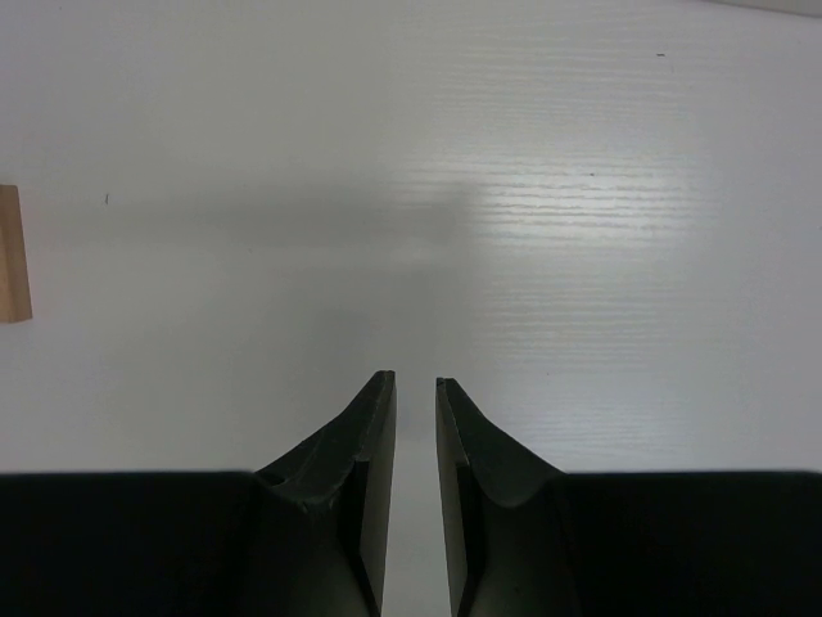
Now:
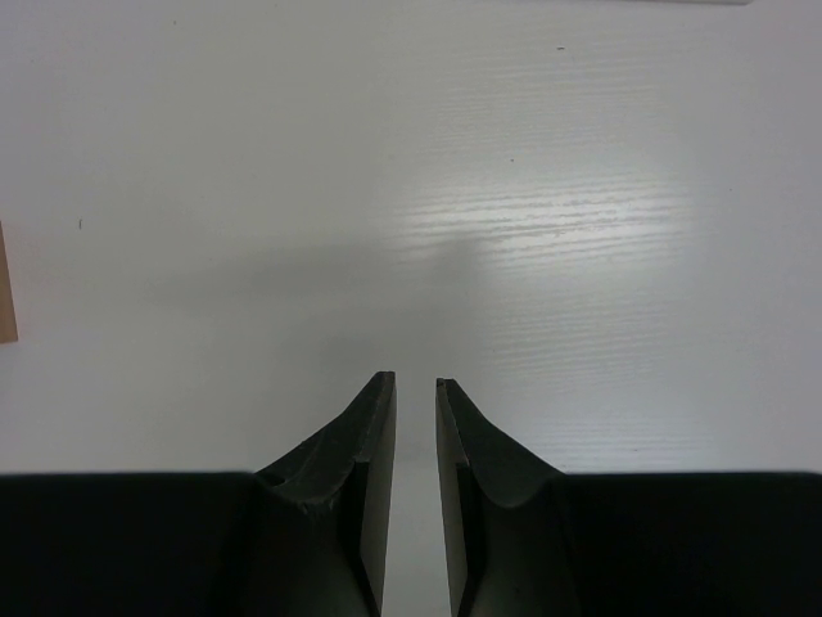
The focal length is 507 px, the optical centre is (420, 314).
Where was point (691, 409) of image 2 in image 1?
[745, 451]
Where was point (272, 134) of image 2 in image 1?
[330, 119]
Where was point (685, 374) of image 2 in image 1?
[744, 416]
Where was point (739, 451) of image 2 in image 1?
hidden
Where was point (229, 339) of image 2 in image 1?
[265, 339]
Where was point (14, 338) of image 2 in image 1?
[28, 316]
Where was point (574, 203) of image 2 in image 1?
[653, 228]
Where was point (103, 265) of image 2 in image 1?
[130, 246]
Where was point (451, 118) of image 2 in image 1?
[531, 122]
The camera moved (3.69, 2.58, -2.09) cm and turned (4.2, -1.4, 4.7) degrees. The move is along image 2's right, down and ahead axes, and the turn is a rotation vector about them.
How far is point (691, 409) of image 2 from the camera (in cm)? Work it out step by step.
Same point in image 1: (745, 451)
Lens distortion: small
Corrected for the turn = (745, 451) rotated by (-4.2, 1.4, -4.7) degrees = (782, 465)
Shift in x = 782 - 691 = 91 px
Pixels from centre = 782 - 420 = 362 px
Depth = (focal length * move right - pixels from centre * move ahead) / shift = (507 * 3.69 - 362 * (-2.09)) / 91 = (1870.83 - (-756.58)) / 91 = 2627.41 / 91 = 28.9 cm
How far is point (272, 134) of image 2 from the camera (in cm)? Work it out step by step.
Same point in image 1: (330, 119)
Lens distortion: small
Corrected for the turn = (330, 119) rotated by (-4.2, 1.4, -4.7) degrees = (331, 168)
Shift in x = 331 - 272 = 59 px
Pixels from centre = 331 - 420 = -89 px
Depth = (focal length * move right - pixels from centre * move ahead) / shift = (507 * 3.69 - (-89) * (-2.09)) / 59 = (1870.83 - 186.01) / 59 = 1684.82 / 59 = 28.6 cm
